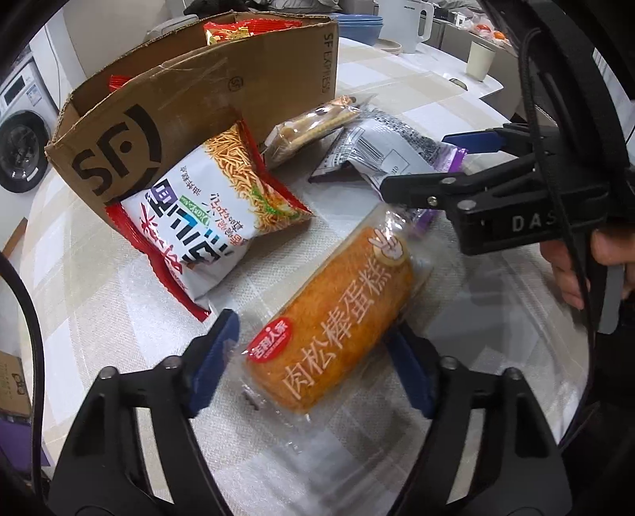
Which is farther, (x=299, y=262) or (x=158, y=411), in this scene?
(x=299, y=262)

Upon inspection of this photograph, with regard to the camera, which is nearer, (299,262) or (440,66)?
(299,262)

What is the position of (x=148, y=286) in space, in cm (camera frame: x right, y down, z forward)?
(-12.9, 2.9, 16.1)

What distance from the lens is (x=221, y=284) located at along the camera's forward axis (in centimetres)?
15.5

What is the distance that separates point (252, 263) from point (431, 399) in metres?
0.134

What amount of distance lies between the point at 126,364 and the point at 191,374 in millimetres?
125

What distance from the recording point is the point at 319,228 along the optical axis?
0.568ft

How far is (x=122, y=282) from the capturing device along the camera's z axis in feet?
0.538

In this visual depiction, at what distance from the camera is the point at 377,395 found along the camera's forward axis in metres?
0.121

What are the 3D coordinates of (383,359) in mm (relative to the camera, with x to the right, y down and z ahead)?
(42, 65, 129)

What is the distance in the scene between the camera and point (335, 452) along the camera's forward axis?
105mm

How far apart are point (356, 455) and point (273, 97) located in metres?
0.259

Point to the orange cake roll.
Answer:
(337,318)

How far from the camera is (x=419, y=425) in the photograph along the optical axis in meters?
0.108

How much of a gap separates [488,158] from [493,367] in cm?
22.0

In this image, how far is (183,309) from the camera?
5.87 inches

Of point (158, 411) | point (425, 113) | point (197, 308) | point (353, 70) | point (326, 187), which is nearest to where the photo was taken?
point (158, 411)

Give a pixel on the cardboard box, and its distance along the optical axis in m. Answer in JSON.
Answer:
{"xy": [190, 106], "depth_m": 0.130}

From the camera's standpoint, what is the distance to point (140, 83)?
9.2cm
